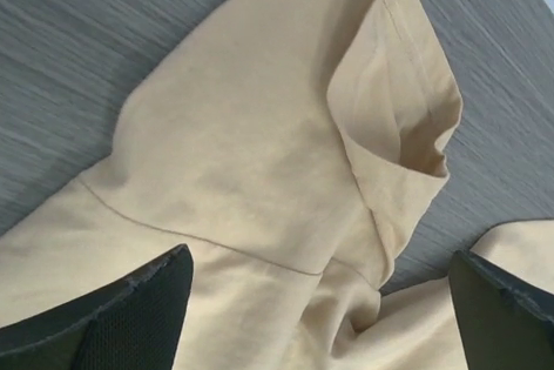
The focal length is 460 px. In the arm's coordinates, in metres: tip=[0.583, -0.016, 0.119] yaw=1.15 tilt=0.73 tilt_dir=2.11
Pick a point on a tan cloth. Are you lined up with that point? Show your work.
Tan cloth: at (279, 145)
Where the gripper would land if lowered straight down: (236, 185)
Offset right in the picture ≈ 0.023 m
Offset up in the picture ≈ 0.019 m
Picture right, in the arm's axes = (cos(yaw), sin(yaw)) = (cos(1.15), sin(1.15)) = (0.408, 0.913)
Picture up, in the arm's axes = (-sin(yaw), cos(yaw)) = (-0.913, 0.408)
Move = offset right * picture right + offset up * picture up = 0.023 * (0.408, 0.913) + 0.019 * (-0.913, 0.408) = (-0.008, 0.029) m
Target = tip + move = (0.583, -0.016) + (-0.008, 0.029) = (0.575, 0.013) m
Length of the move = sqrt((-0.008)^2 + 0.029^2) = 0.030 m
Lined up (within 0.02 m)? 0.030 >= 0.02, so no
